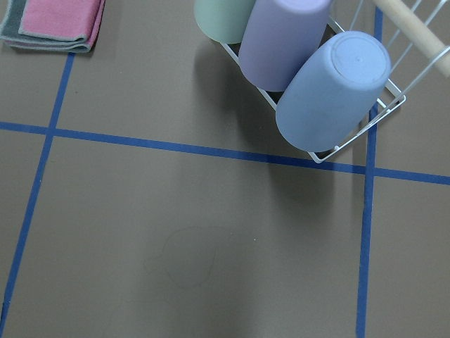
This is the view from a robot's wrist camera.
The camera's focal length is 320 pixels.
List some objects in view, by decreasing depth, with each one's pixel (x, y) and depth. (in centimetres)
gray cloth: [9, 28]; 45.5 cm
pink cloth: [71, 20]; 44.6 cm
green plastic cup: [223, 21]; 33.4 cm
purple plastic cup: [280, 36]; 27.9 cm
blue plastic cup: [338, 85]; 24.9 cm
white wire dish rack: [417, 32]; 23.5 cm

